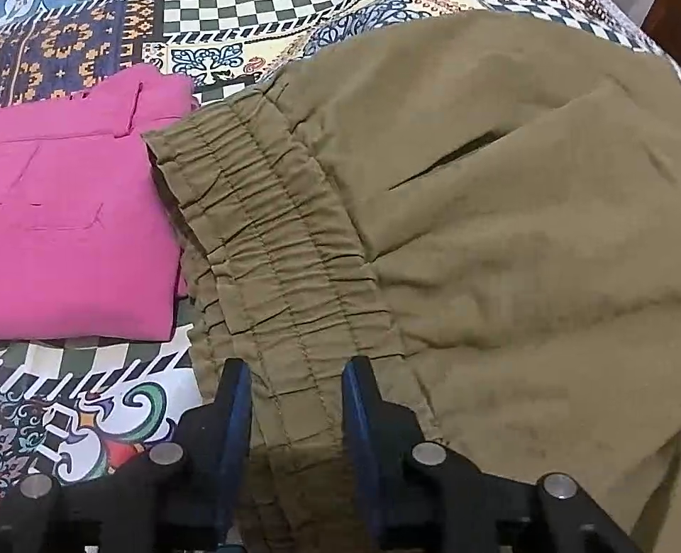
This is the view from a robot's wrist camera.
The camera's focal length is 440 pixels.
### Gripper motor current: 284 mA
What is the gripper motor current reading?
The gripper motor current is 284 mA.

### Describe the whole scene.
A brown or khaki garment with a gathered elastic waistband lies on a colorful patterned cloth, with a folded bright pink garment to its left. The two dark jaws of a gripper reach in from the bottom of the photo, over the waistband.

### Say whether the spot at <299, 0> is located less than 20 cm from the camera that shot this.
No.

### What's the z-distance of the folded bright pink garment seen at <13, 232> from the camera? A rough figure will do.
~15 cm.

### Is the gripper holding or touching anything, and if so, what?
Possibly touching the garment's elastic waistband

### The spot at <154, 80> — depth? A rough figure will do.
~21 cm.

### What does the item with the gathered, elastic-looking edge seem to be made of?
Woven fabric

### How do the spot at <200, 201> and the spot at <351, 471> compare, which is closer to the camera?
The spot at <351, 471>.

